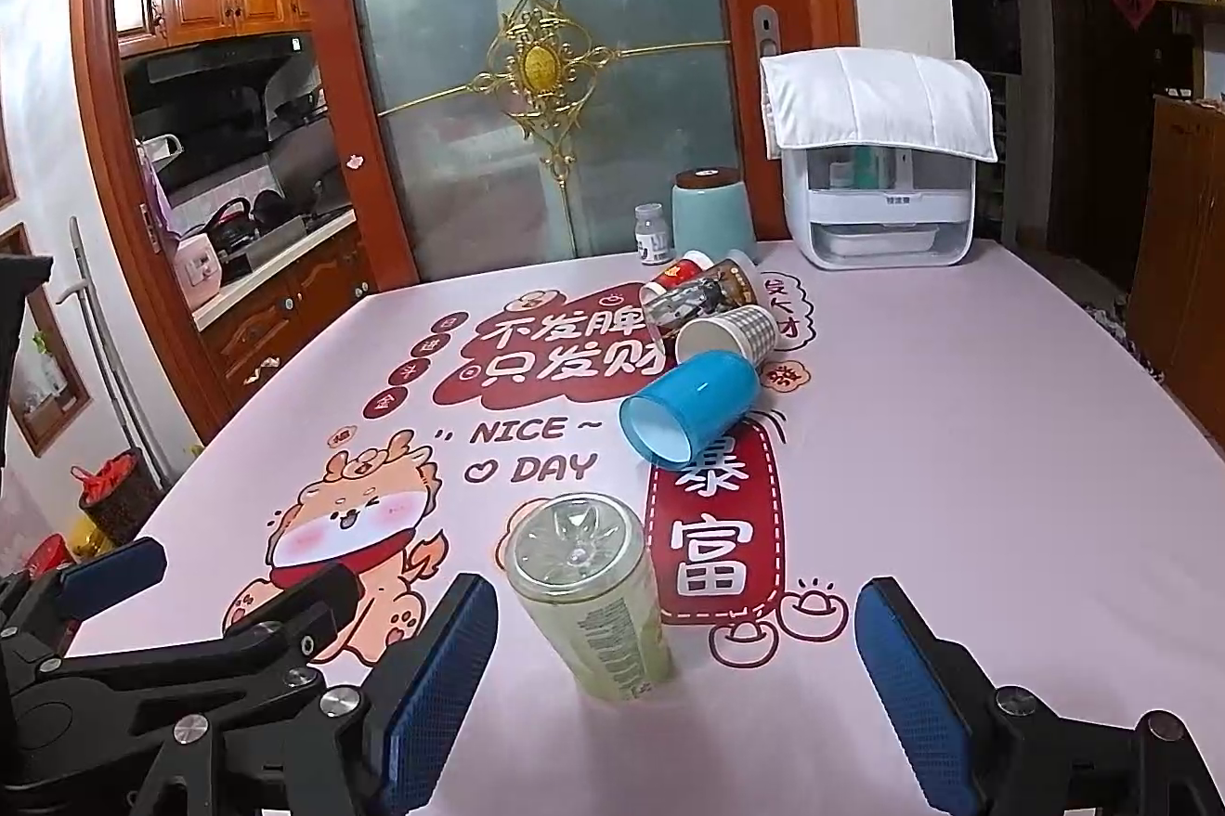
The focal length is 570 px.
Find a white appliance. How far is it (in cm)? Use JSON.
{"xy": [879, 141], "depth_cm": 58.9}
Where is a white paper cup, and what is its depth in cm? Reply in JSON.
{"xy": [745, 330], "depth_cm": 49.3}
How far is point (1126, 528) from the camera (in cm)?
32.5
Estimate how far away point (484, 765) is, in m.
0.262
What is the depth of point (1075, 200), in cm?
250.4
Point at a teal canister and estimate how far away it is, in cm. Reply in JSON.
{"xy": [709, 200], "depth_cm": 69.2}
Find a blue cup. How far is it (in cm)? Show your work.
Pixel: (704, 396)
Endpoints: (639, 453), (737, 354)
Size in the image = √((737 - 639)² + (453 - 354)²) = 139 px
True size ≈ 11.3 cm
Depth = focal length · true size / size in the image = 570 · 11.3 / 139 = 46.3 cm
